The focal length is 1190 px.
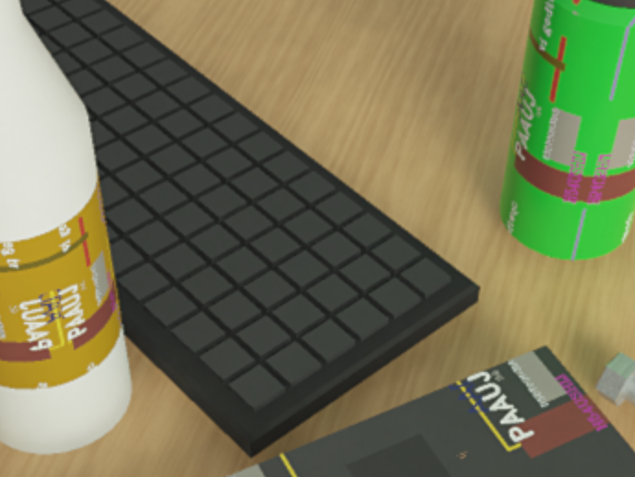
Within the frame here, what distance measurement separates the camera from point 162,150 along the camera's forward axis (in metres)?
0.58

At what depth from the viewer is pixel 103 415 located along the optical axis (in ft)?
1.54

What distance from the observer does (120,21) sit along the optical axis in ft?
2.16

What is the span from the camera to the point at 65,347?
1.419 ft

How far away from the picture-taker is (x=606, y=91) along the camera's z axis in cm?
47.7

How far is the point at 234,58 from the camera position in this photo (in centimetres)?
66.1

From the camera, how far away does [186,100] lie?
0.60 m

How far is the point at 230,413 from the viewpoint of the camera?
18.43 inches

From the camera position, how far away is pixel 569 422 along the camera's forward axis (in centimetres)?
45.0
